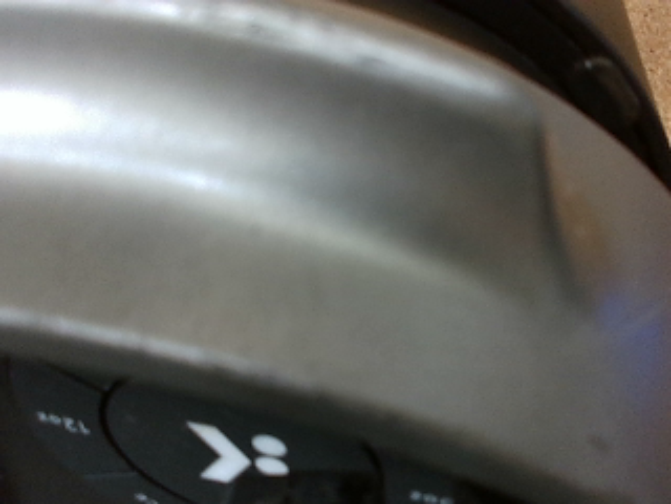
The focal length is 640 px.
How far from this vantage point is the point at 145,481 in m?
0.100

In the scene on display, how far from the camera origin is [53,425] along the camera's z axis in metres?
0.093

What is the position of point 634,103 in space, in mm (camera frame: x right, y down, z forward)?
(37, -19, 84)

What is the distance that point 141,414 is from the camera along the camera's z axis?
0.283 ft

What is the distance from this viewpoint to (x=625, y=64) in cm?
8.2

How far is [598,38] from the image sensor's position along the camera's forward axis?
8.0 centimetres

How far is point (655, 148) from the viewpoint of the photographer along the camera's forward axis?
0.088m

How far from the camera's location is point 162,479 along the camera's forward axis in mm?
98

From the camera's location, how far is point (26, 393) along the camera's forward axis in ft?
0.290

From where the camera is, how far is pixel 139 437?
0.091m
